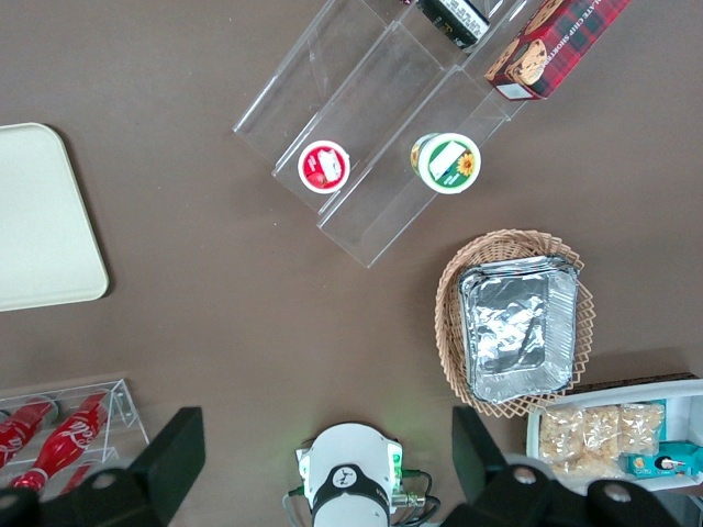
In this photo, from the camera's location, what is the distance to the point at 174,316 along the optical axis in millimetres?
652

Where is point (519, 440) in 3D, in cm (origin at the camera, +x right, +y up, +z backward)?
(27.8, -31.3, -75.7)

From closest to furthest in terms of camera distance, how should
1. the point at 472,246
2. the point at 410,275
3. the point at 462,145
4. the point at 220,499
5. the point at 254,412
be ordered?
the point at 462,145 < the point at 472,246 < the point at 410,275 < the point at 254,412 < the point at 220,499

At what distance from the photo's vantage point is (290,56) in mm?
543

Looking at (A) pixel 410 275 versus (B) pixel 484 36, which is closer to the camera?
(B) pixel 484 36

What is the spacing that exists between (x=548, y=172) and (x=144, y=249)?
577 millimetres

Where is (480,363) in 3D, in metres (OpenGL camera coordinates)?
(0.175, -0.148, -0.623)

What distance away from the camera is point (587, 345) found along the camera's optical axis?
659mm

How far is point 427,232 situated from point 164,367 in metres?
0.45

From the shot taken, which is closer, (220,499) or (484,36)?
(484,36)

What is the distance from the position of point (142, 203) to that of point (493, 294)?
49.6cm

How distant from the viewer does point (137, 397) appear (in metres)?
0.69

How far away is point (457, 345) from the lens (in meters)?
0.65

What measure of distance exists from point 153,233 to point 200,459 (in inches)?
21.06

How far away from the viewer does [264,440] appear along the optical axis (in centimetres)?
72.9

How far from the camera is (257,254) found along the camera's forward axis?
626 mm

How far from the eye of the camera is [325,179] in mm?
427
